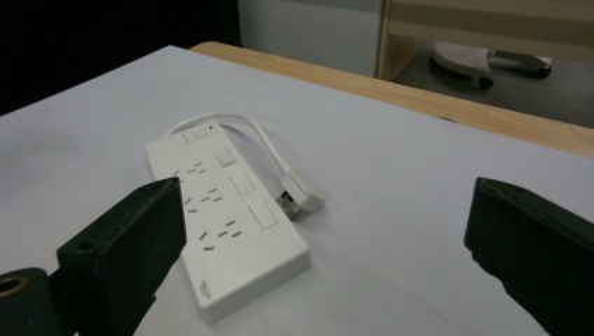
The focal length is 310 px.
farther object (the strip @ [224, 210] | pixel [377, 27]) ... Pixel [377, 27]
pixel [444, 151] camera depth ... 13.0 inches
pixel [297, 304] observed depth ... 8.6 inches
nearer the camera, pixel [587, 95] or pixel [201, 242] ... Pixel [201, 242]
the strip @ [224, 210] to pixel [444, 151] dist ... 9.4 inches
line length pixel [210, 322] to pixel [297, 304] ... 2.4 inches
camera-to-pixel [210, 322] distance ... 8.3 inches
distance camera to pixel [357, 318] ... 8.2 inches
